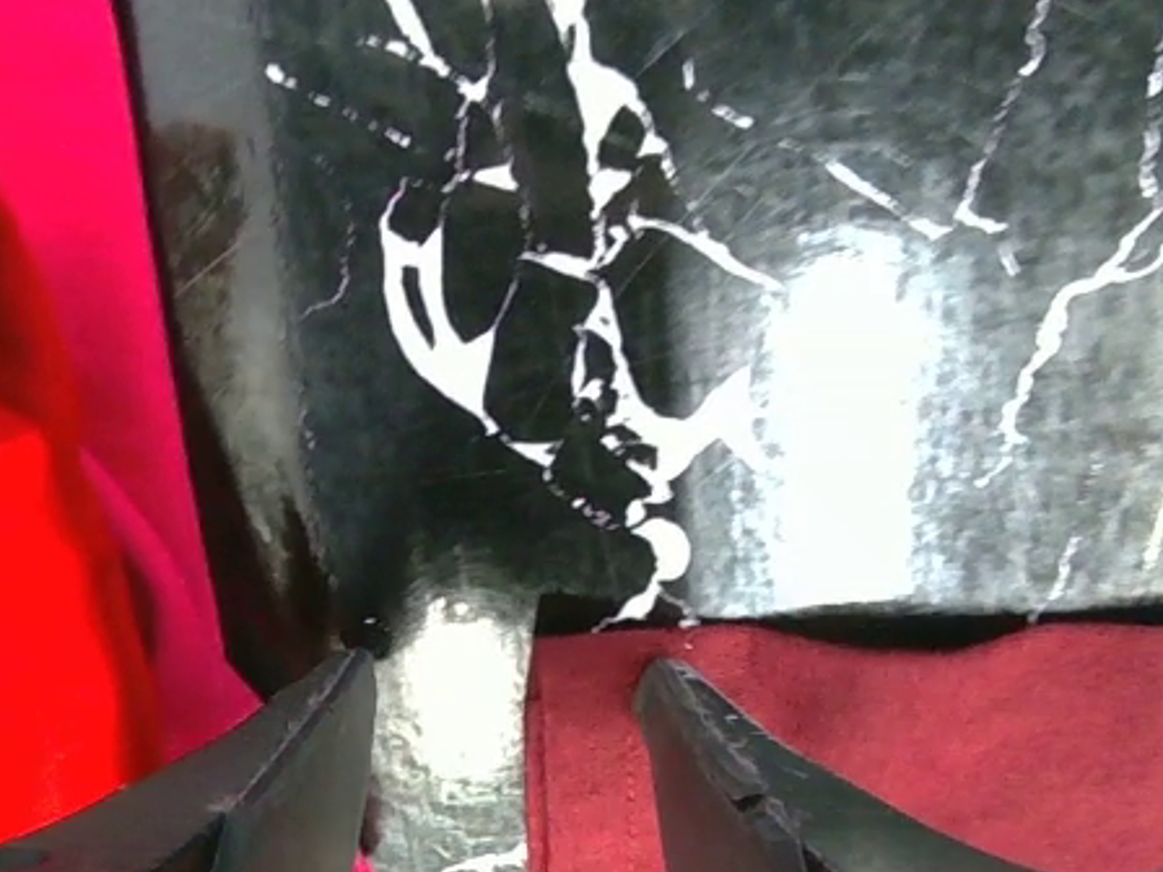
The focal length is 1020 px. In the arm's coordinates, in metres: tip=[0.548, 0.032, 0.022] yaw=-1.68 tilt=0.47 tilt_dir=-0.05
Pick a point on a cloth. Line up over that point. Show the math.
Cloth: pixel (1101, 756)
Going straight down, the gripper lands at: (509, 659)
Error right in the image ≈ 0.093 m
Error up in the image ≈ -0.014 m
Image right, in the arm's axes = (cos(yaw), sin(yaw)) = (cos(-1.68), sin(-1.68)) = (-0.109, -0.994)
Image up, in the arm's axes = (-sin(yaw), cos(yaw)) = (0.994, -0.109)
Move = error right × image right + error up × image up = 0.093 × (-0.109, -0.994) + (-0.014) × (0.994, -0.109) = (-0.024, -0.091) m
Target = tip + move = (0.548, 0.032) + (-0.024, -0.091) = (0.524, -0.059) m
Length of the move = √((-0.024)² + (-0.091)²) = 0.094 m
Lined up to begin with (within 0.02 m)? 0.094 ≥ 0.02, so no
